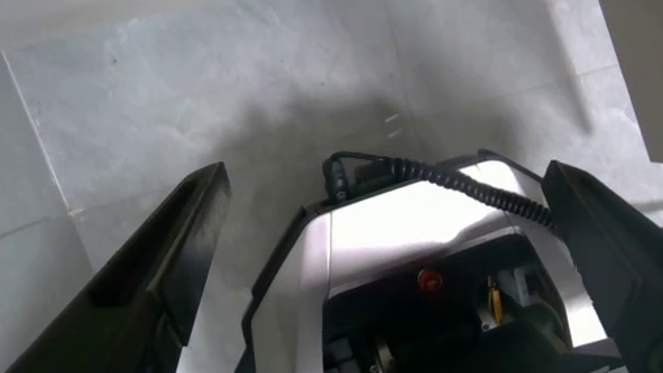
[INFO] extra camera distance point <153, 191> compared to point <401, 305> (metres): 0.173
[INFO] point <343, 88> distance to camera (metres): 0.700
[INFO] nearest pick (point <510, 91>, point <475, 191>): point <475, 191>
[INFO] point <401, 305> → point <42, 110> length (metres): 0.601
[INFO] range to point <577, 50> (metres): 0.726
[INFO] point <42, 110> distance from lens (metres): 0.660
